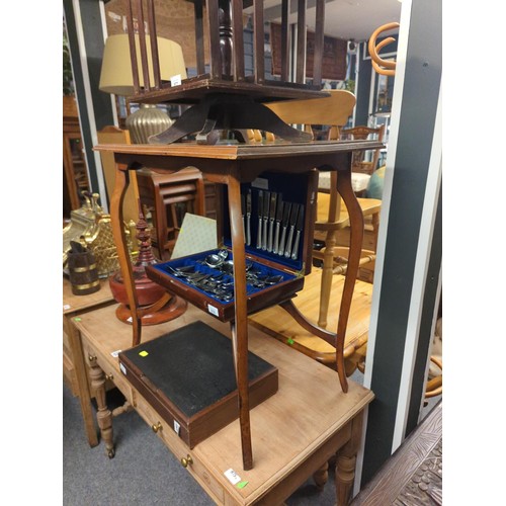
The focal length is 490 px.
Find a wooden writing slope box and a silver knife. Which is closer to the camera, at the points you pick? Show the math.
Wooden writing slope box: pixel (194, 380), depth: about 127.5 cm
Silver knife: pixel (271, 219), depth: about 146.0 cm
Depths: 127.5 < 146.0
Answer: wooden writing slope box
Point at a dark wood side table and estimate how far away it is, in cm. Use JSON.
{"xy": [232, 177], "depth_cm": 99.6}
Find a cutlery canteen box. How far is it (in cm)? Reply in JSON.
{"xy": [263, 248], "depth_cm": 149.8}
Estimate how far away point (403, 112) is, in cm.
117.0
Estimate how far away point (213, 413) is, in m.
1.185
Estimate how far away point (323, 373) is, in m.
1.406
